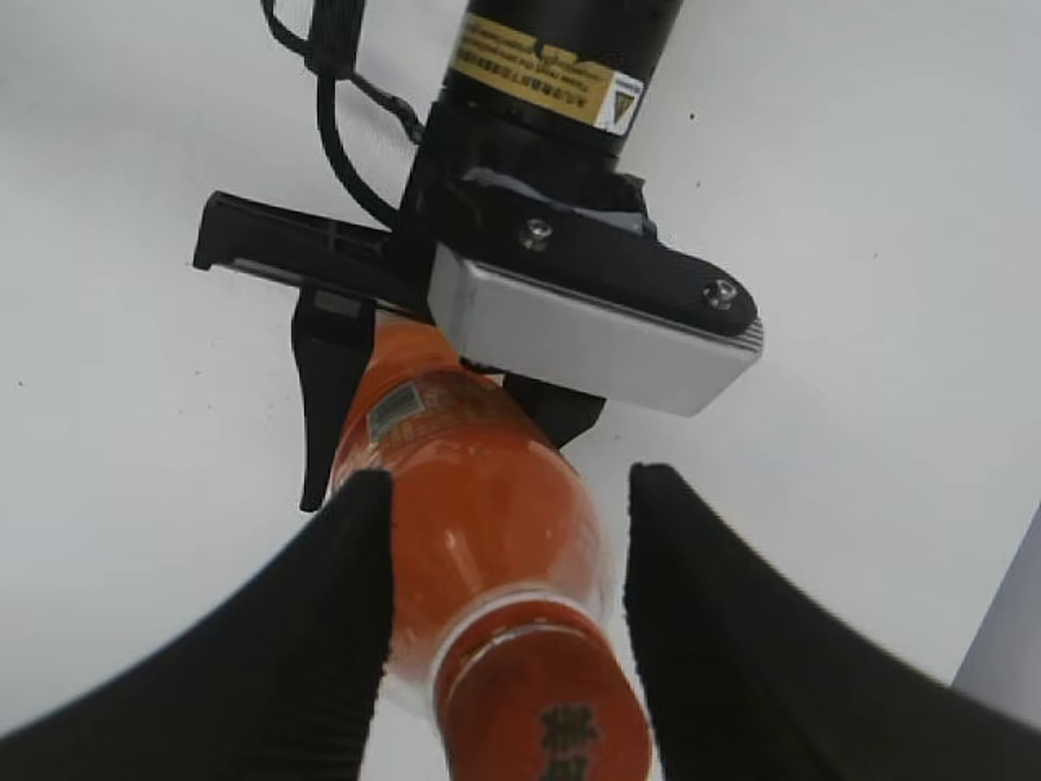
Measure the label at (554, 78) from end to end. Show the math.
True span ≈ 4.8 cm
Edge pixels: (460, 41), (635, 111)
Apparent span = √((635 - 460)² + (111 - 41)²) = 188 px
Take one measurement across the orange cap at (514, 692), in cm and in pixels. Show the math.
True span ≈ 2.6 cm
Edge pixels: (438, 692), (631, 692)
Apparent span = 631 - 438 = 193 px
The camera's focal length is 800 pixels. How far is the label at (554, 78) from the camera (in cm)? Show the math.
Depth = focal length × true span / apparent span = 800 × 4.8 / 188 = 20.4 cm
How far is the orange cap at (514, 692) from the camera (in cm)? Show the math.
Depth = focal length × true span / apparent span = 800 × 2.6 / 193 = 10.8 cm
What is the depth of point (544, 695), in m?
0.103
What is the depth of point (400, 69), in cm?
32.0
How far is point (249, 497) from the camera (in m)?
0.332
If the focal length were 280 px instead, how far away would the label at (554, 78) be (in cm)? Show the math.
Depth = focal length × true span / apparent span = 280 × 4.8 / 188 = 7.1 cm
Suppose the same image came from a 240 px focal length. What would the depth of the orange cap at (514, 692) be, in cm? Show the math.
Depth = focal length × true span / apparent span = 240 × 2.6 / 193 = 3.2 cm
